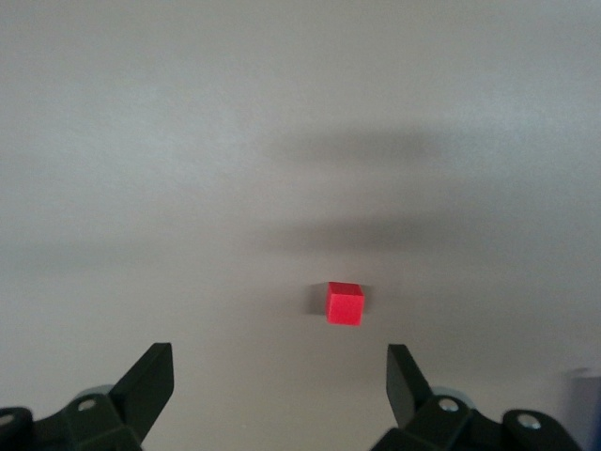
(1) Which way is the red cube from the fingertips, left or right, and how far? Roughly is fine.
Solution: Right 54 millimeters.
(2) Project the fingertip-to-red cube vector onto the approach axis: how long is it? Roughly is fine.
Solution: 216 millimeters.
